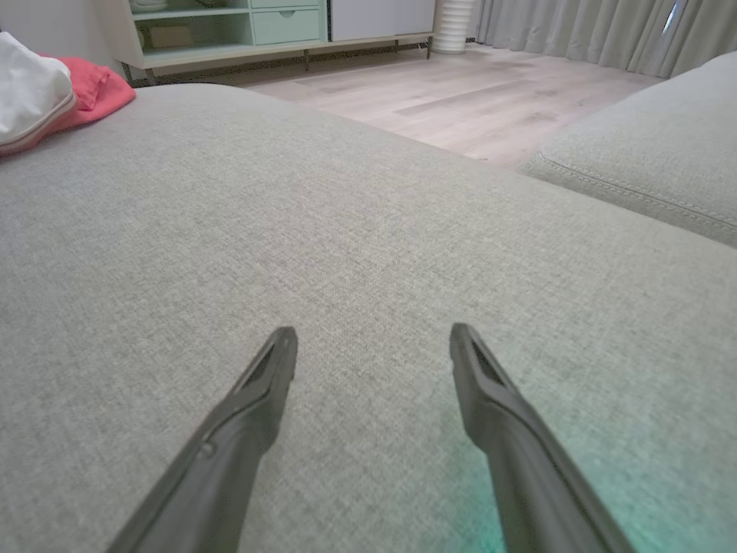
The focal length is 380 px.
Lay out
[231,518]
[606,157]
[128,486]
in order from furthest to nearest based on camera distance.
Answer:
[606,157] → [128,486] → [231,518]

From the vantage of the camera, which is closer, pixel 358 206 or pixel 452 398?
pixel 452 398

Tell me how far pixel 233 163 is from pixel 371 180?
89 millimetres

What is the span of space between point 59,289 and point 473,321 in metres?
0.160

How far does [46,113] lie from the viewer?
263mm

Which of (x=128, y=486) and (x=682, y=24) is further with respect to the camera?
(x=682, y=24)

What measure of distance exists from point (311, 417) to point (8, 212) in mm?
214

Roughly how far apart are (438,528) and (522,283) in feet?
0.326

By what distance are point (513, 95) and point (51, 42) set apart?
2.185 m

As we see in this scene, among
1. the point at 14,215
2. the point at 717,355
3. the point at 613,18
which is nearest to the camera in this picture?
the point at 717,355

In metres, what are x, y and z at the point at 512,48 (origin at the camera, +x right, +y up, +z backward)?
(1.225, 1.943, -3.333)

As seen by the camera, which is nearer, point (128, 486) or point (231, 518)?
point (231, 518)

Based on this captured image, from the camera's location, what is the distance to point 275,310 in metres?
0.134

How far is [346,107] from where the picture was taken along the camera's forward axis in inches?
69.71

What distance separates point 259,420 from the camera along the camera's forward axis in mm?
75

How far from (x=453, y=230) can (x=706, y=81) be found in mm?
837

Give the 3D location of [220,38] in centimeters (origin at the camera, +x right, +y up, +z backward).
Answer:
(-76.1, 122.5, -200.9)

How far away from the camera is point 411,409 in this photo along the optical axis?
0.104 m

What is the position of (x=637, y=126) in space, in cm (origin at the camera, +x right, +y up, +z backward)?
(30.8, 17.2, -43.8)

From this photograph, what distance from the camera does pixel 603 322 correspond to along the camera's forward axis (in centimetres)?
13.4

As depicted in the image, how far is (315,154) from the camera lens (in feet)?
0.847

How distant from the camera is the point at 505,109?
6.029ft

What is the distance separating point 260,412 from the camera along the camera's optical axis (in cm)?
7.6
